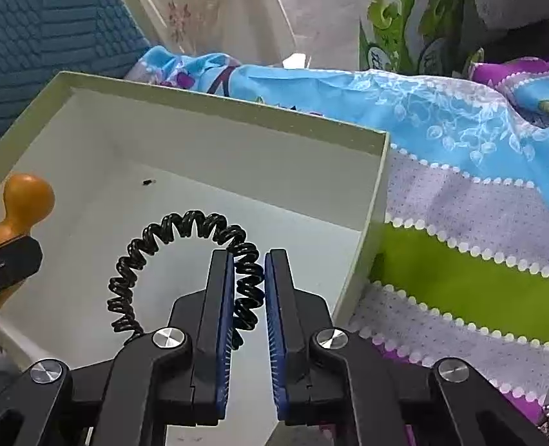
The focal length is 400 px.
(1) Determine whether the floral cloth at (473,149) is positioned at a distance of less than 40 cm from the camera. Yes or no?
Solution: yes
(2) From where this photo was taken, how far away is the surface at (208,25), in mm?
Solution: The surface at (208,25) sits about 528 mm away.
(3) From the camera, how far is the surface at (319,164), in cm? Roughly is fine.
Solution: It's roughly 21 cm from the lens.
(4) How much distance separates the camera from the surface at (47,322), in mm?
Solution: Roughly 265 mm.
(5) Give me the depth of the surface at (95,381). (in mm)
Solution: I'd say 72 mm.
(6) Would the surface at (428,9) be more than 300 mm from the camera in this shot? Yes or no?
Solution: yes
